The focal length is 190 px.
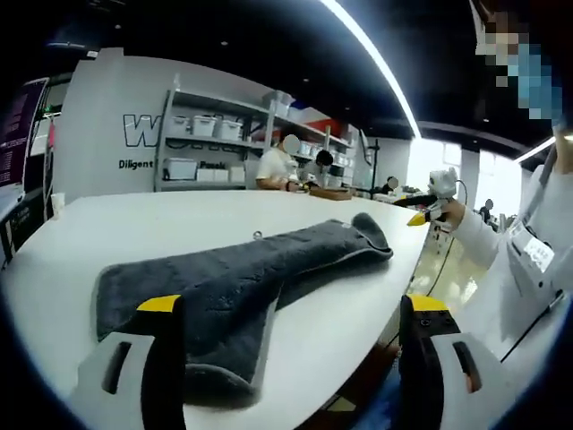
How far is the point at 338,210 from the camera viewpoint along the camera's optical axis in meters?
1.043

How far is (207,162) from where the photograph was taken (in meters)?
2.716

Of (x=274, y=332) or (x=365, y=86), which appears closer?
(x=274, y=332)

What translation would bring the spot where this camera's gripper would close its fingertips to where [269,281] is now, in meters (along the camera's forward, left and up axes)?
(0.092, 0.023, -0.028)

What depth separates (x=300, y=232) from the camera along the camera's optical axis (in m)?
0.524

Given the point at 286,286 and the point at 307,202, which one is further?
the point at 307,202

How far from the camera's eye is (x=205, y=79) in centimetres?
222.0

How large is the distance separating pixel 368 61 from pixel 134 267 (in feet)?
11.442

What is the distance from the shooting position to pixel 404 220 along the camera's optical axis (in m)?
0.967

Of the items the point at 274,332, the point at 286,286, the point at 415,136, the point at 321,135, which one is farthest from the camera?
the point at 415,136

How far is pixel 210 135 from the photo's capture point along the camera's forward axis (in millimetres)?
2059

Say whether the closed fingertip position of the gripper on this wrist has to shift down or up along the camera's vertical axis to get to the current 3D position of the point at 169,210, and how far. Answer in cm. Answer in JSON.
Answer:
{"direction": "up", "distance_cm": 7.1}

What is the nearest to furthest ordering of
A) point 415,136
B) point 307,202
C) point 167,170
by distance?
point 307,202 → point 167,170 → point 415,136

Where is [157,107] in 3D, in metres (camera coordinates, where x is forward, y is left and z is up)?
(1.865, 1.888, 1.524)

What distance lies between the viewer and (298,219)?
694 millimetres

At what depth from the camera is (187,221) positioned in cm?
50.7

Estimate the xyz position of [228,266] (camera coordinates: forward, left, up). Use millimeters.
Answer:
(294, 102, -84)

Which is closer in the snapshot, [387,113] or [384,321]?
[384,321]

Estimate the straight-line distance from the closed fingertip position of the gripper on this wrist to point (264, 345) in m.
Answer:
0.091

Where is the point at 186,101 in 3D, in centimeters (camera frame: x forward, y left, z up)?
(196.9, 142.2, 156.0)

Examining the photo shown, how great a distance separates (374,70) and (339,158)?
2292 millimetres

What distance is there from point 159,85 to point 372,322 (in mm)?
3221

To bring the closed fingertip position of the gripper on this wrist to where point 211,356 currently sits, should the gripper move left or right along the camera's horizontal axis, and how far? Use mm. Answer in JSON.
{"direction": "left", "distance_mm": 68}

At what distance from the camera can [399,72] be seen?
2194 millimetres

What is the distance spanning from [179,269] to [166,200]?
2.194ft

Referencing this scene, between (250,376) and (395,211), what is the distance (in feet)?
4.850

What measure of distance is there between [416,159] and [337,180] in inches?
120.07
